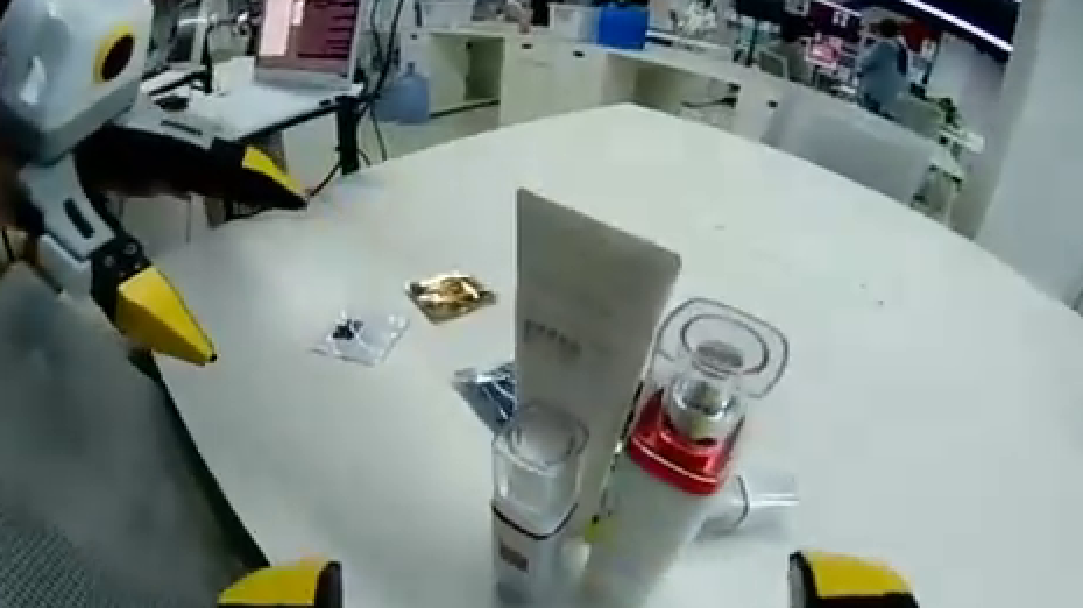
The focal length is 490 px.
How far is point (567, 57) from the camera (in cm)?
247.6
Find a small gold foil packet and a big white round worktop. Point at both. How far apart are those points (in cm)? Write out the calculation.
Small gold foil packet: pixel (450, 294), depth ≈ 42.5 cm
Big white round worktop: pixel (944, 418), depth ≈ 35.5 cm
Offset in the image plane ≈ 47.0 cm
Depth offset = 42.5 - 35.5 = 7.0 cm
Total distance = sqrt(offset in the image plane^2 + depth offset^2) = sqrt(47.0^2 + 7.0^2) = 47.5 cm
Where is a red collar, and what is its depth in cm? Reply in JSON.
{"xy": [676, 453], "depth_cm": 15.2}
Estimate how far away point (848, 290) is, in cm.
51.0
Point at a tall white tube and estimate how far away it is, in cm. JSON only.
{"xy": [583, 336], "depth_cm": 15.9}
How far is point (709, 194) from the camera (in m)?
0.682
